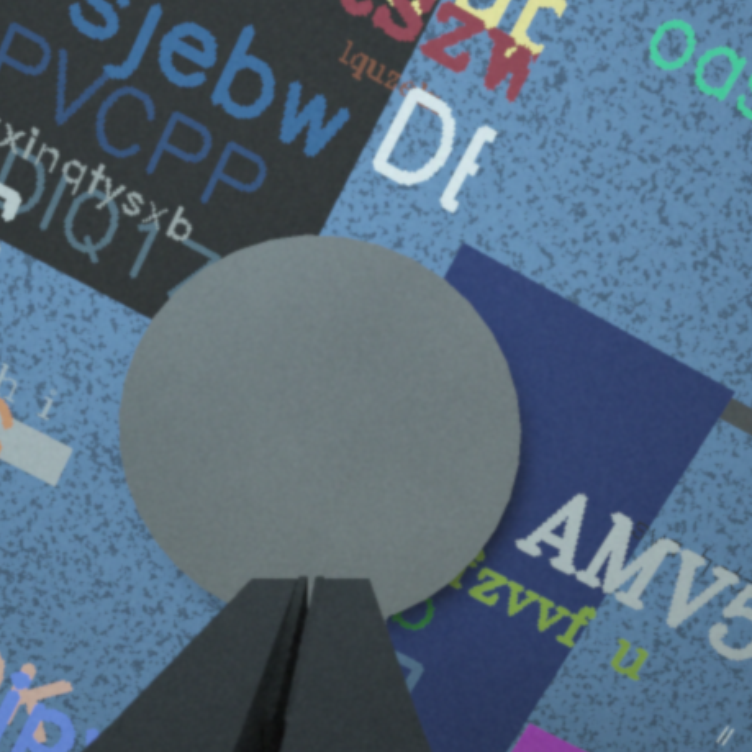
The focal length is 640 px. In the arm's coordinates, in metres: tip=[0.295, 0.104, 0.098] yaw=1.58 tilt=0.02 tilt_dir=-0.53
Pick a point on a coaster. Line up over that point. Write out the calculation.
Coaster: pixel (320, 421)
Where the gripper would land: (336, 502)
Gap right in the image: about -0.004 m
Gap up in the image: about 0.018 m
Image right, in the arm's axes = (cos(yaw), sin(yaw)) = (cos(1.58), sin(1.58)) = (-0.009, 1.000)
Image up, in the arm's axes = (-sin(yaw), cos(yaw)) = (-1.000, -0.009)
Move = gap right * image right + gap up * image up = -0.004 * (-0.009, 1.000) + 0.018 * (-1.000, -0.009) = (-0.018, -0.004) m
New position = tip + move = (0.295, 0.104) + (-0.018, -0.004) = (0.277, 0.100) m
Distance to move = sqrt((-0.018)^2 + (-0.004)^2) = 0.018 m
Already lined up (within 0.02 m)? 0.018 < 0.02, so yes
